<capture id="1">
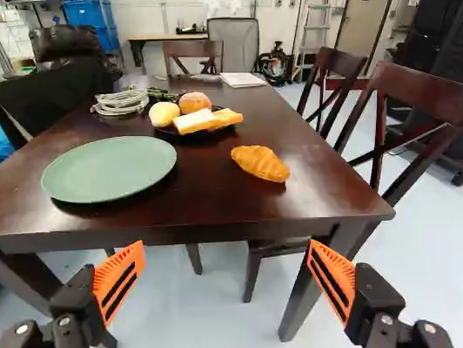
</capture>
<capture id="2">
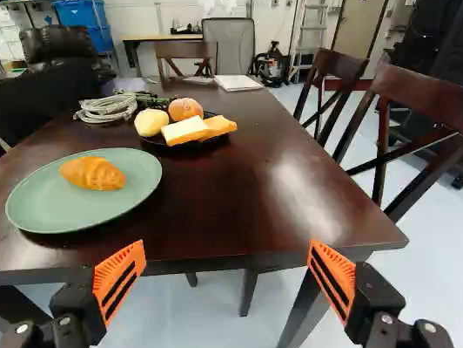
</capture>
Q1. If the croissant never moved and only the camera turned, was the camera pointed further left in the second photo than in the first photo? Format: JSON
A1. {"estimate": "no"}

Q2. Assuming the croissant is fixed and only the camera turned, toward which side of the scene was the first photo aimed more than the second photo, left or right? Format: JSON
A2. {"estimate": "left"}

